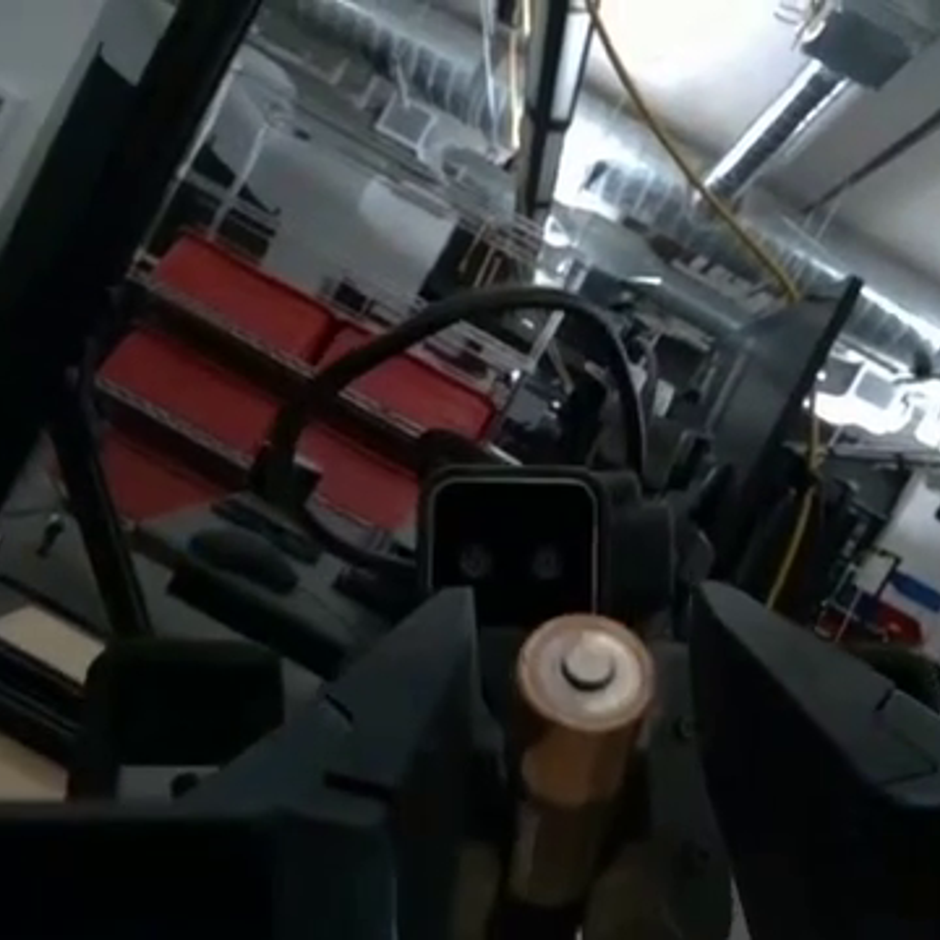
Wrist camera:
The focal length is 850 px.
What's the distance between the gripper's fingertips and the black-and-copper battery in mm?
12 millimeters.
